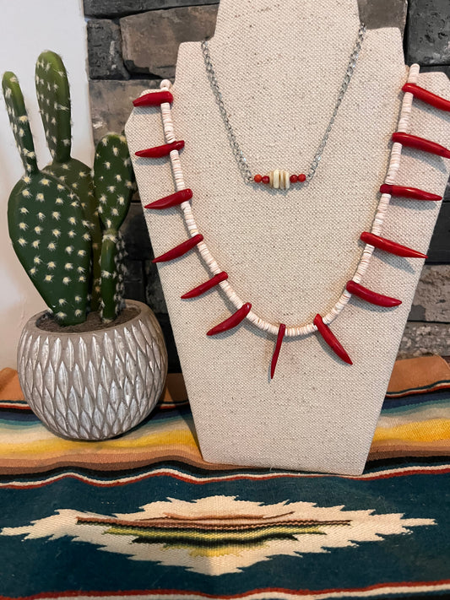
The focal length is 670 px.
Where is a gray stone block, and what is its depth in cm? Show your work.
Pixel: (163, 37)
Endpoints: (123, 57), (217, 8)
Apparent span = √((217 - 123)² + (57 - 8)²) = 106 px
Actual span ≈ 8.6 cm
Distance from the camera = focal length × actual span / apparent span = 670 × 8.6 / 106 = 54.4 cm
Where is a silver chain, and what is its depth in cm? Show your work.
Pixel: (328, 129)
Endpoints: (225, 126), (347, 87)
Apparent span = √((347 - 225)² + (126 - 87)²) = 128 px
Actual span ≈ 8.0 cm
Distance from the camera = focal length × actual span / apparent span = 670 × 8.0 / 128 = 41.9 cm
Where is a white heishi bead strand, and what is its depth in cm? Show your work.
Pixel: (279, 175)
Endpoints: (198, 246), (393, 181)
Apparent span = √((393 - 198)² + (246 - 181)²) = 206 px
Actual span ≈ 13.0 cm
Distance from the camera = focal length × actual span / apparent span = 670 × 13.0 / 206 = 42.3 cm
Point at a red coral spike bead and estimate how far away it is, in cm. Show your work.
Pixel: (390, 245)
Endpoints: (360, 235), (427, 257)
Apparent span = √((427 - 360)² + (257 - 235)²) = 71 px
Actual span ≈ 4.3 cm
Distance from the camera = focal length × actual span / apparent span = 670 × 4.3 / 71 = 40.6 cm
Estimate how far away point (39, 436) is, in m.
0.52
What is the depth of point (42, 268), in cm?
47.7
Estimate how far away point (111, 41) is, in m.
0.56
